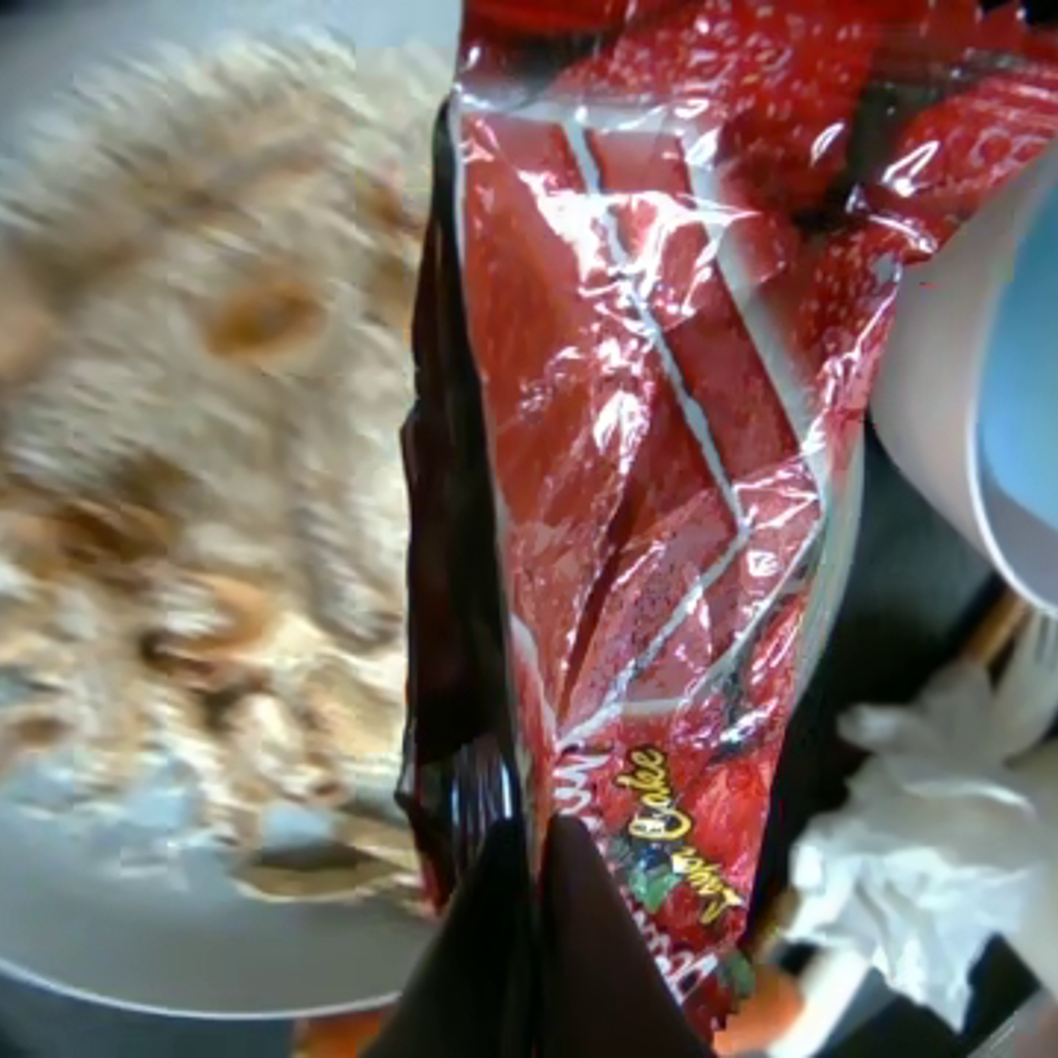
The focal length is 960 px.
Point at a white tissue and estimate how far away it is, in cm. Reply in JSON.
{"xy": [918, 862], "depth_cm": 21.1}
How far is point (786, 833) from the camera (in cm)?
24.8
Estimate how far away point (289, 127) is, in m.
0.14
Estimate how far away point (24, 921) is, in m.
0.17
